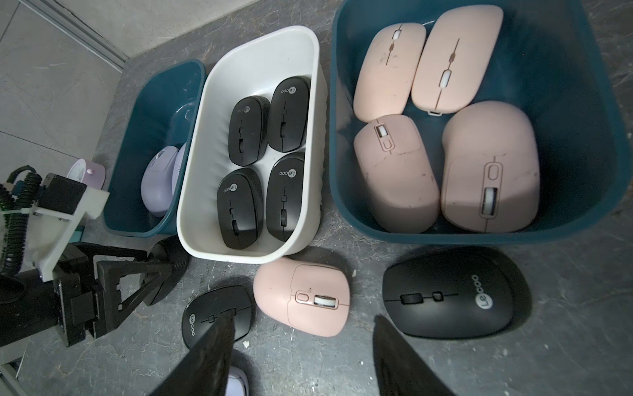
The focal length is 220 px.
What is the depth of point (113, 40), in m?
0.59
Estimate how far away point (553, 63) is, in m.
0.16
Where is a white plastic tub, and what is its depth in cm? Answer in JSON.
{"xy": [278, 56], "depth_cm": 27.7}
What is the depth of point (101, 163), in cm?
50.8
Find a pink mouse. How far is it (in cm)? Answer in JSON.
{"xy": [300, 290], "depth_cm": 20.2}
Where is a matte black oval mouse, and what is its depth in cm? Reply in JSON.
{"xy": [284, 193], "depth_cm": 23.6}
